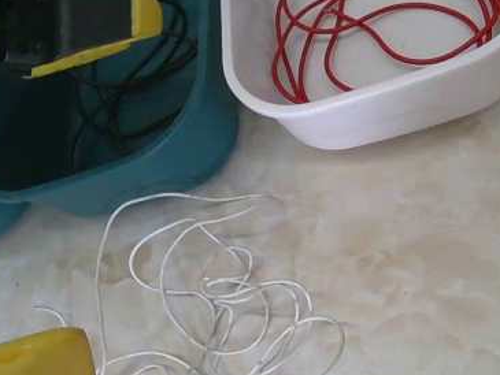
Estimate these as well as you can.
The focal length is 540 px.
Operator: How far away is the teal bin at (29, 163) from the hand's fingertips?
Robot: Around 0.328 m to the teal bin at (29, 163).
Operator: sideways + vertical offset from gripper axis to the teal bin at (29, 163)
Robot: It's 0.192 m left and 0.090 m down.
